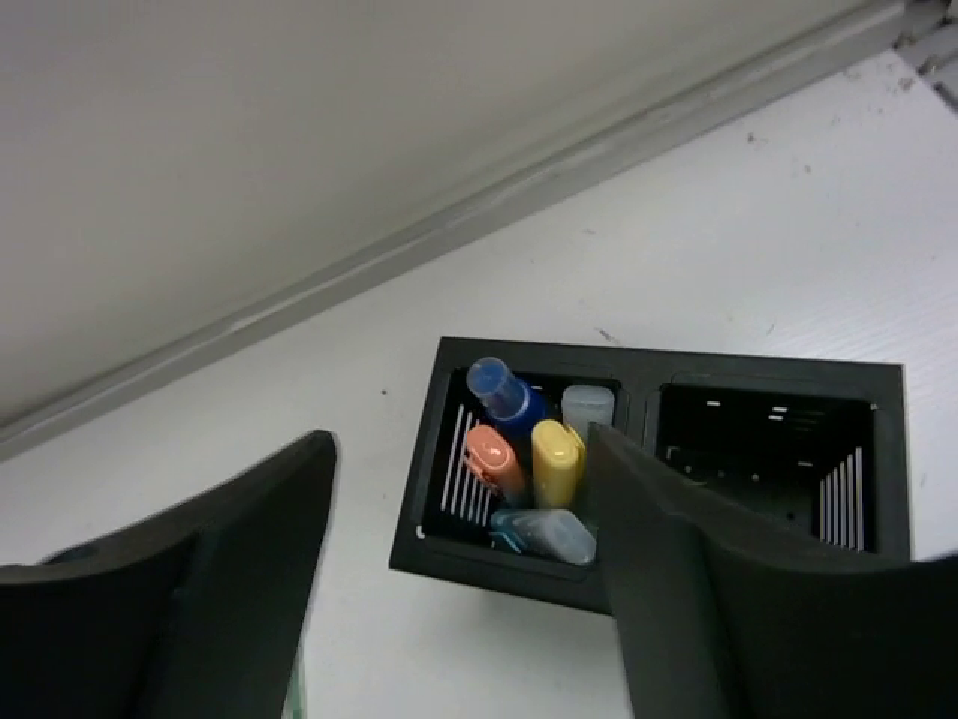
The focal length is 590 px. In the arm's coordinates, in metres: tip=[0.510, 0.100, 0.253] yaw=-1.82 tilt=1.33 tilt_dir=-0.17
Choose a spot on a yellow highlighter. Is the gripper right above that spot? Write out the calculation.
Yellow highlighter: at (557, 445)
Going straight down, the gripper lands at: (545, 514)
Error right in the image ≈ 0.008 m
Error up in the image ≈ 0.025 m
Image right, in the arm's axes = (cos(yaw), sin(yaw)) = (cos(-1.82), sin(-1.82)) = (-0.247, -0.969)
Image up, in the arm's axes = (-sin(yaw), cos(yaw)) = (0.969, -0.247)
Move = error right · image right + error up · image up = 0.008 · (-0.247, -0.969) + 0.025 · (0.969, -0.247) = (0.022, -0.014) m
New position = tip + move = (0.510, 0.100) + (0.022, -0.014) = (0.532, 0.086) m
Length of the move = √(0.022² + (-0.014)²) = 0.026 m
Lined up (within 0.02 m)? 0.026 ≥ 0.02, so no
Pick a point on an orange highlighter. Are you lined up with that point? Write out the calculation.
Orange highlighter: at (490, 460)
Going straight down, the gripper lands at: (545, 514)
Error right in the image ≈ -0.019 m
Error up in the image ≈ 0.021 m
Image right, in the arm's axes = (cos(yaw), sin(yaw)) = (cos(-1.82), sin(-1.82)) = (-0.247, -0.969)
Image up, in the arm's axes = (-sin(yaw), cos(yaw)) = (0.969, -0.247)
Move = error right · image right + error up · image up = -0.019 · (-0.247, -0.969) + 0.021 · (0.969, -0.247) = (0.025, 0.013) m
New position = tip + move = (0.510, 0.100) + (0.025, 0.013) = (0.535, 0.113) m
Length of the move = √(0.025² + 0.013²) = 0.028 m
Lined up (within 0.02 m)? 0.028 ≥ 0.02, so no
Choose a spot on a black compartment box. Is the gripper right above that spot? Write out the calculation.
Black compartment box: at (794, 438)
Going straight down, the gripper lands at: (545, 514)
Error right in the image ≈ 0.106 m
Error up in the image ≈ 0.037 m
Image right, in the arm's axes = (cos(yaw), sin(yaw)) = (cos(-1.82), sin(-1.82)) = (-0.247, -0.969)
Image up, in the arm's axes = (-sin(yaw), cos(yaw)) = (0.969, -0.247)
Move = error right · image right + error up · image up = 0.106 · (-0.247, -0.969) + 0.037 · (0.969, -0.247) = (0.010, -0.112) m
New position = tip + move = (0.510, 0.100) + (0.010, -0.112) = (0.520, -0.012) m
Length of the move = √(0.010² + (-0.112)²) = 0.112 m
Lined up (within 0.02 m)? 0.112 ≥ 0.02, so no
